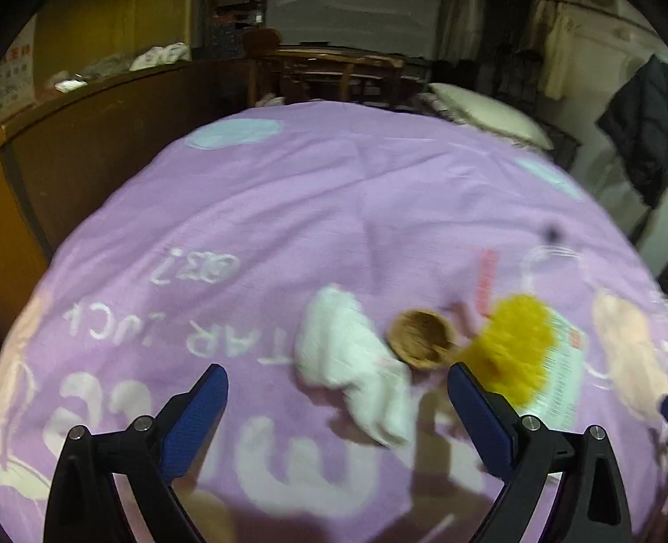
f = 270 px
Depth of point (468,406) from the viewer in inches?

Point (468,406) appears at a camera distance of 3.3 in.

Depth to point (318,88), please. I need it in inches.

Seen from the camera, point (318,88) lies at a depth of 87.0 in.

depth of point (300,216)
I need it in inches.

Relative to the camera, point (300,216) sits at a depth of 8.1 in.

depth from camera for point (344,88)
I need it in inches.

Looking through the camera, point (344,88) is about 33.8 in away.

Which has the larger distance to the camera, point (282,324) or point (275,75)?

In this photo, of point (282,324) and point (275,75), the more distant one is point (275,75).

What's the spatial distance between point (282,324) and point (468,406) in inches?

The direct distance between point (282,324) and point (468,406) works out to 3.9 in.

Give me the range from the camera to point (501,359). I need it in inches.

In this image, the depth of point (501,359) is roughly 3.5 in.

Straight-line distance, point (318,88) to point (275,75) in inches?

Point (318,88) and point (275,75) sit about 67.1 in from each other.

